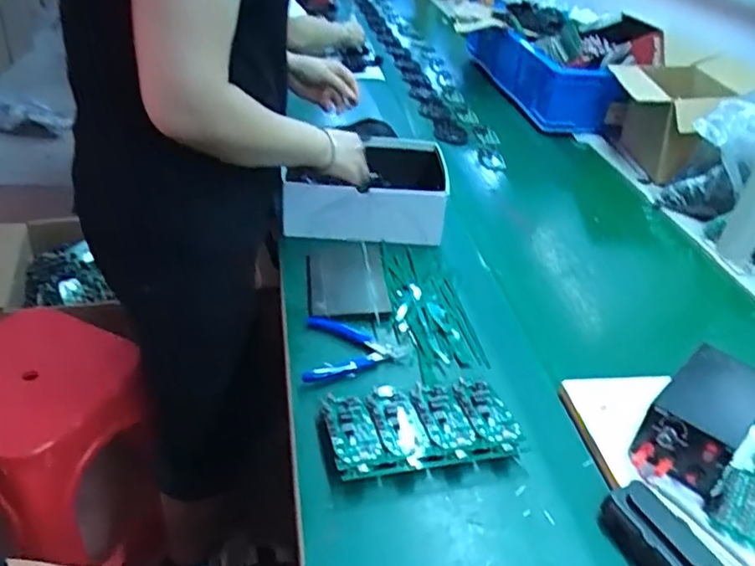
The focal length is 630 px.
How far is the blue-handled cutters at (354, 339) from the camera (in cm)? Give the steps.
Edge pixels: (302, 379), (408, 349)
Physical span ≈ 13.0 cm
Apparent span = √((408 - 302)² + (379 - 349)²) = 110 px
Depth = focal length × physical span / apparent span = 630 × 13.0 / 110 = 74.5 cm
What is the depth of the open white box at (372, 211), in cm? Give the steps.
Edge pixels: (281, 184), (450, 194)
Physical span ≈ 27.1 cm
Apparent span = √((450 - 281)² + (194 - 184)²) = 169 px
Depth = focal length × physical span / apparent span = 630 × 27.1 / 169 = 101.0 cm
